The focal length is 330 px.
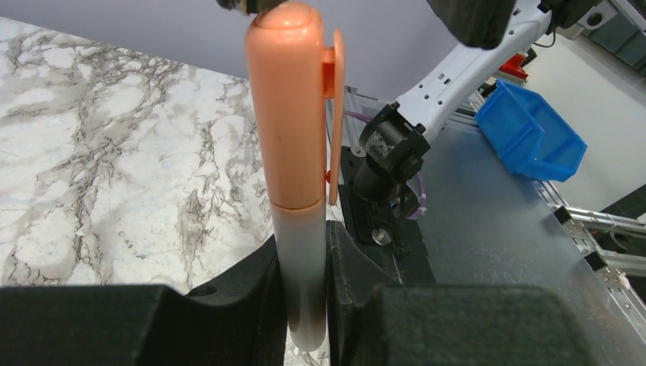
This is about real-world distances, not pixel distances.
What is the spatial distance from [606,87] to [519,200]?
1975 millimetres

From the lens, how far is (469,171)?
2.309ft

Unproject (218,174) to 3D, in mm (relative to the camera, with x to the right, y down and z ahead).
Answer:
(-149, -17, 455)

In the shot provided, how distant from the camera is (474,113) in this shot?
936 mm

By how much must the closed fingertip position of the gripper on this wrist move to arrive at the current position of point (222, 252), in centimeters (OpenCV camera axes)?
(-11.2, 5.7, 23.2)

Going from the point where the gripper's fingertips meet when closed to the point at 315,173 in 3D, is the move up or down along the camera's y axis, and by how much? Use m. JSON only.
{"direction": "up", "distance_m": 0.022}

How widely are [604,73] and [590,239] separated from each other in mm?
1985

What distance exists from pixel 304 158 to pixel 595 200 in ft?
8.236

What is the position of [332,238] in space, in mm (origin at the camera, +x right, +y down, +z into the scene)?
(2, 18, 116)

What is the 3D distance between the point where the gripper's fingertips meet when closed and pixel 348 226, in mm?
329

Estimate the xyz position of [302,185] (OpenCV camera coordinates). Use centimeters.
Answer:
(-0.5, 0.0, 7.6)

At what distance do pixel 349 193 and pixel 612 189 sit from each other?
2151mm

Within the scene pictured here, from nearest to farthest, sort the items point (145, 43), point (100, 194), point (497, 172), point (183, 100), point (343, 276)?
point (343, 276) → point (100, 194) → point (183, 100) → point (145, 43) → point (497, 172)

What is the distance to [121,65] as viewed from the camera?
532 millimetres

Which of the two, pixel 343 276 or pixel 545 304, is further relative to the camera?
pixel 343 276

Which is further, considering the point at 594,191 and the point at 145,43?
the point at 594,191

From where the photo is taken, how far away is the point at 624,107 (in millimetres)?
1921

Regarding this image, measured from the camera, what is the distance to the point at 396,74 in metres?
0.724

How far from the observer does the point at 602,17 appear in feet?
2.112

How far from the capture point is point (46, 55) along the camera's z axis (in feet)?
1.603

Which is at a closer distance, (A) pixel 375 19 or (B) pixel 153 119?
(B) pixel 153 119

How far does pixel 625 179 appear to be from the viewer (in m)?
1.854

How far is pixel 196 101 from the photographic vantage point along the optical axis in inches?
21.33

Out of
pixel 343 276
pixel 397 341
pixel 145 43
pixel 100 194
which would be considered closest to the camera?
pixel 397 341

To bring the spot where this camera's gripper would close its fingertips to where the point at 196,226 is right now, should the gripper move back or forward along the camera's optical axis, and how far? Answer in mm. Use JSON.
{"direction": "forward", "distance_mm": 242}

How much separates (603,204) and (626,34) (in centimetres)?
102.3

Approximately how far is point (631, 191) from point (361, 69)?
198.9 cm
